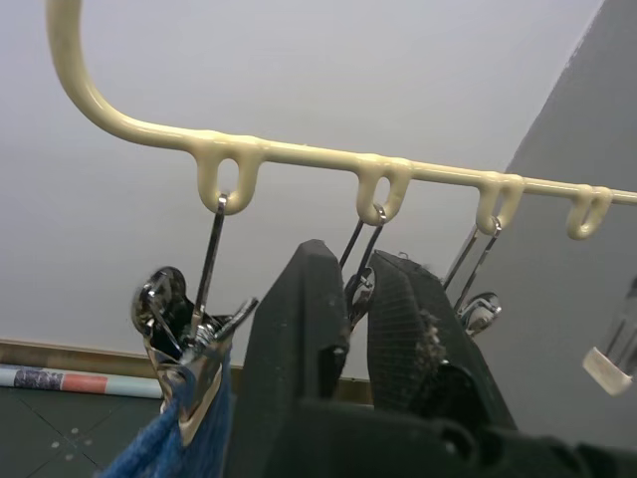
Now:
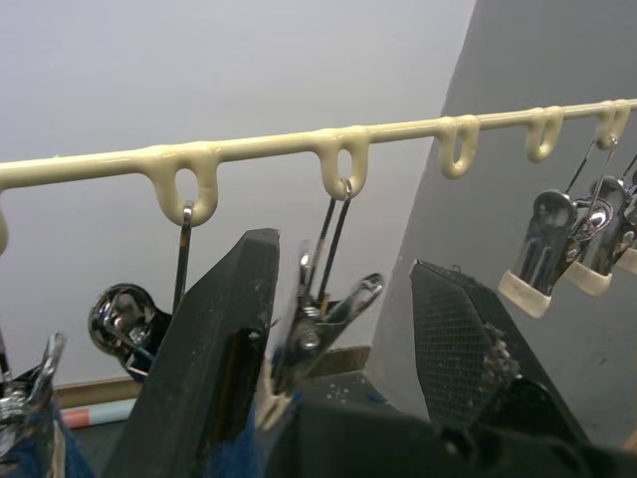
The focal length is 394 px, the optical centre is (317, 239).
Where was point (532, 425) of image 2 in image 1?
on the gripper
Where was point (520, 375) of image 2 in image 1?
on the gripper
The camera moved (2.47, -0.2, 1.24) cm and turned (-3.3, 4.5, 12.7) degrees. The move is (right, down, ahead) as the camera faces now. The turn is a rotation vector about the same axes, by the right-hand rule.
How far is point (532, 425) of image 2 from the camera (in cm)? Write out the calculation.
Match in image 1: it moves with the camera, so can't triangulate
Depth ≈ 6.2 cm
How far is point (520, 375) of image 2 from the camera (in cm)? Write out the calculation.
Match in image 1: it moves with the camera, so can't triangulate
Depth ≈ 6.3 cm
